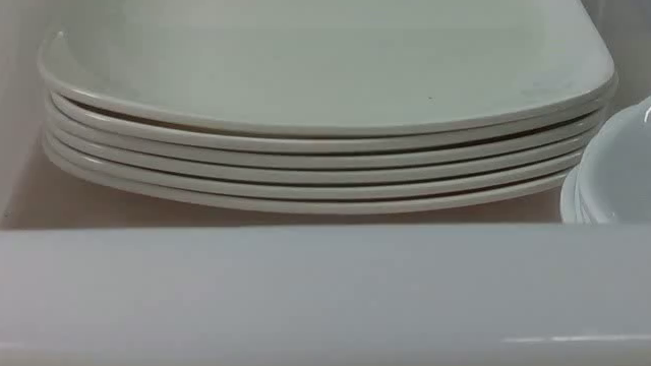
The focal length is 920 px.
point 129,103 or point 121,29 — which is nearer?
point 129,103

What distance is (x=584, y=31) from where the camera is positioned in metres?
0.407

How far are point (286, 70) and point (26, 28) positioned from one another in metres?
0.115

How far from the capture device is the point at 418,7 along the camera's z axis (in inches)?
18.09

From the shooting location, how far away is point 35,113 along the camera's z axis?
16.01 inches

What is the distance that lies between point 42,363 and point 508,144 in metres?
0.242

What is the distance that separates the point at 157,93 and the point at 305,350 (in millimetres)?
271

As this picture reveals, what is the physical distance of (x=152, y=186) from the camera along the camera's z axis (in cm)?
35.9

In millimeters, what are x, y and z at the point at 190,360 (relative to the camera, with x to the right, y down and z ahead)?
(-19, 26, 136)

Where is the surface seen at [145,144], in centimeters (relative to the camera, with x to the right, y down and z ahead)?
(-6.7, -1.4, 35.0)

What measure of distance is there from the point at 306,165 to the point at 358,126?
25mm

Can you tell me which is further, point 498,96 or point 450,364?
point 498,96

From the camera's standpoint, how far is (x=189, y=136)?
343 mm

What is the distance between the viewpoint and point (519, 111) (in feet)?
1.124

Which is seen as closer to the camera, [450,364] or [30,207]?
[450,364]

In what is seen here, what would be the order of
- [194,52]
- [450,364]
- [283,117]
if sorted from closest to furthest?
1. [450,364]
2. [283,117]
3. [194,52]

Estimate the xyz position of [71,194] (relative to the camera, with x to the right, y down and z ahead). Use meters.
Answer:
(-0.104, 0.005, 0.389)

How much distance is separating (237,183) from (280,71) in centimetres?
8.2

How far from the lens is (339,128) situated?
334 mm

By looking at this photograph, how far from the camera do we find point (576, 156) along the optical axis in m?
0.358

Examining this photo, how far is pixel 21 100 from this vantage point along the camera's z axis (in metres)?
0.405

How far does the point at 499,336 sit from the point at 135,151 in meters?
0.241

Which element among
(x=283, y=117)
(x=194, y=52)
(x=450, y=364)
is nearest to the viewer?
(x=450, y=364)
